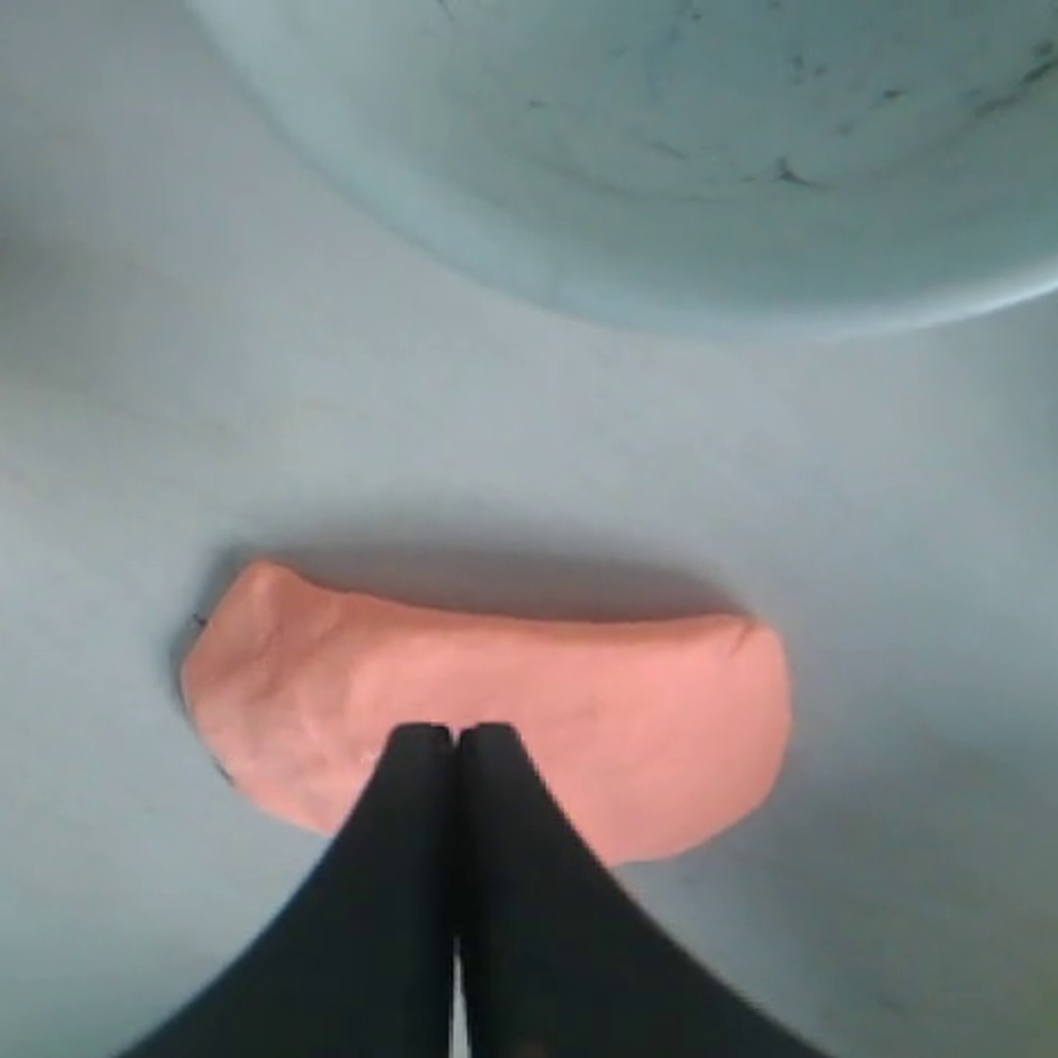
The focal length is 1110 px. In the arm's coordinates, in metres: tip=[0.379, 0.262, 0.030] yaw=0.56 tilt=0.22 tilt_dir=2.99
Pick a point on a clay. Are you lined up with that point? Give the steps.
Clay: at (628, 686)
Going straight down, the gripper lands at: (498, 677)
Error right in the picture ≈ 0.017 m
Error up in the picture ≈ 0.000 m
Picture right, in the arm's axes = (cos(yaw), sin(yaw)) = (cos(0.56), sin(0.56)) = (0.847, 0.531)
Picture up, in the arm's axes = (-sin(yaw), cos(yaw)) = (-0.531, 0.847)
Move = error right × picture right + error up × picture up = 0.017 × (0.847, 0.531) + 0.000 × (-0.531, 0.847) = (0.014, 0.009) m
Target = tip + move = (0.379, 0.262) + (0.014, 0.009) = (0.393, 0.271) m
Length of the move = √(0.014² + 0.009²) = 0.017 m
Lined up (within 0.02 m)? 0.017 < 0.02, so yes
